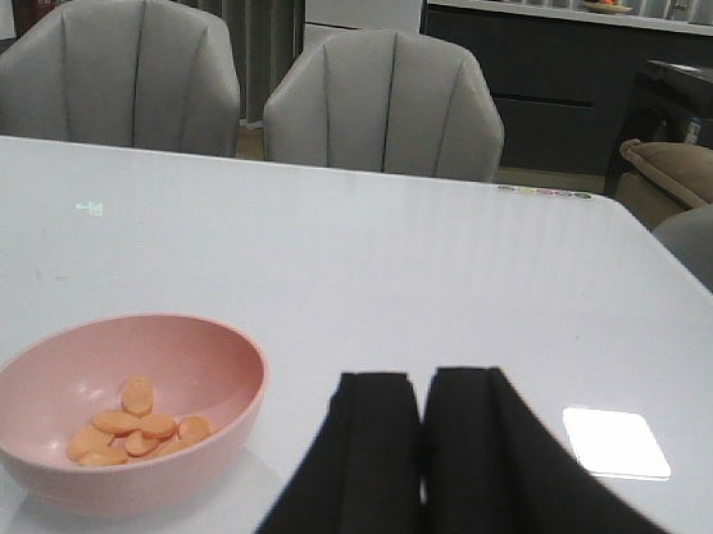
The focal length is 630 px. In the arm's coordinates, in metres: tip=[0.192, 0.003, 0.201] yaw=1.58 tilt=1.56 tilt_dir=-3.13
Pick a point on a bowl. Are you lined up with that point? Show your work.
Bowl: pixel (207, 369)
Spot straight below the gripper: (422, 418)
Gap right in the image ≈ -0.121 m
Gap up in the image ≈ 0.241 m
Image right, in the arm's axes = (cos(yaw), sin(yaw)) = (cos(1.58), sin(1.58)) = (-0.009, 1.000)
Image up, in the arm's axes = (-sin(yaw), cos(yaw)) = (-1.000, -0.009)
Move = gap right · image right + gap up · image up = -0.121 · (-0.009, 1.000) + 0.241 · (-1.000, -0.009) = (-0.240, -0.123) m
Target = tip + move = (0.192, 0.003) + (-0.240, -0.123) = (-0.048, -0.120) m
Length of the move = √((-0.240)² + (-0.123)²) = 0.270 m
Lined up (within 0.02 m)? 0.270 ≥ 0.02, so no
